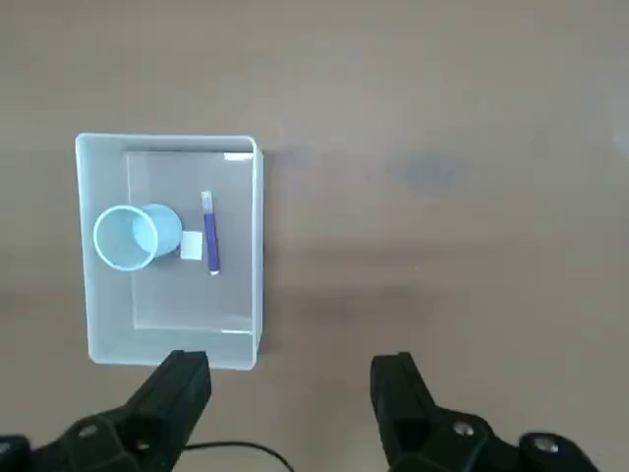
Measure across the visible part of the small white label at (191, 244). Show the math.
True span ≈ 4.6 cm
Opposite edges: (191, 231), (191, 260)
Span in pixels = 260 − 231 = 29 px
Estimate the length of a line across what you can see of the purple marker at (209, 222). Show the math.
True span ≈ 13.5 cm
Opposite edges: (207, 190), (214, 275)
Span in pixels = √((214 − 207)² + (275 − 190)²) = 85 px
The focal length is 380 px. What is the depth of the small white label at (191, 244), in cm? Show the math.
Depth = focal length × true span ÷ span in pixels = 380 × 4.6 ÷ 29 = 60.3 cm
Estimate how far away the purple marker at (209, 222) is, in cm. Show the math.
Depth = focal length × true span ÷ span in pixels = 380 × 13.5 ÷ 85 = 60.4 cm
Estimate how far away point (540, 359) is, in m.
0.626
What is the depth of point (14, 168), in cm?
60.4
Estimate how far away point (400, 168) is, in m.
0.587
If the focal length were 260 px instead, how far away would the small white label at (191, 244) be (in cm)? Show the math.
Depth = focal length × true span ÷ span in pixels = 260 × 4.6 ÷ 29 = 41.2 cm
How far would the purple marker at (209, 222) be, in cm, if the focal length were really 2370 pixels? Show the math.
Depth = focal length × true span ÷ span in pixels = 2370 × 13.5 ÷ 85 = 376.4 cm
